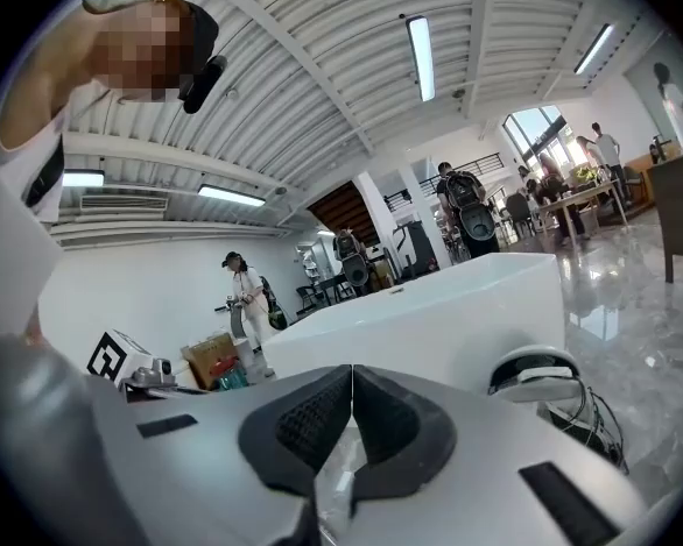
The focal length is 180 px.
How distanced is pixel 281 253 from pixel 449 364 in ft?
15.631

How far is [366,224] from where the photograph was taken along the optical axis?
4364 mm

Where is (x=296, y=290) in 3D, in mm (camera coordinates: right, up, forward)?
(-1228, -474, 4747)

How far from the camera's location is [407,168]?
278.8cm

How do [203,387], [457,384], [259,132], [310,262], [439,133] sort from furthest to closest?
[310,262] → [439,133] → [259,132] → [203,387] → [457,384]

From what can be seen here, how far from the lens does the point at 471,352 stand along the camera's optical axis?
0.495 metres

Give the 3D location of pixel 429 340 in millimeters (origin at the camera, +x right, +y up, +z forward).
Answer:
(310, -239, 555)

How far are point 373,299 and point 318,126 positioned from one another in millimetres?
2532

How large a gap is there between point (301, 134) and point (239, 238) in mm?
2604

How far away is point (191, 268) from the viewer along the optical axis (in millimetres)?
2655

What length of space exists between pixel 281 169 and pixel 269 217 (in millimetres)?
1636

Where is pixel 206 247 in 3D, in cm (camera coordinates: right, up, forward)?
(-262.9, 51.4, 300.7)

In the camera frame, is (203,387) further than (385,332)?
Yes

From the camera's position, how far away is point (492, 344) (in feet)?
1.513

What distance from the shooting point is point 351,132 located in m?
2.150

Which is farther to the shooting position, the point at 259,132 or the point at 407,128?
the point at 407,128

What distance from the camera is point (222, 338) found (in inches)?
78.70

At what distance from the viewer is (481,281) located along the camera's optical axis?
36.06 inches

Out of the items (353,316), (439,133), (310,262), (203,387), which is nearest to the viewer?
(353,316)

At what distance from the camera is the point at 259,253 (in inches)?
161.33

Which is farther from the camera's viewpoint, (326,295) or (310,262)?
(310,262)

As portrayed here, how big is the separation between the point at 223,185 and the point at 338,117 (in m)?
2.084

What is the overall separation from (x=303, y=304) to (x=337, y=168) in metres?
3.530
